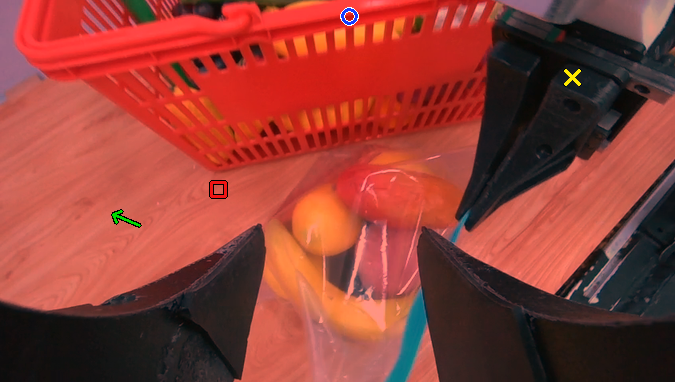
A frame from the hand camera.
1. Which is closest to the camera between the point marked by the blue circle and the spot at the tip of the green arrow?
point marked by the blue circle
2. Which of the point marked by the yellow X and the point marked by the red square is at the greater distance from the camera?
point marked by the red square
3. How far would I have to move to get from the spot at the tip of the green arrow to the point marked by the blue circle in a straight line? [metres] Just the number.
0.387
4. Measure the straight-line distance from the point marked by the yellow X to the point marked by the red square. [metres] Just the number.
0.396
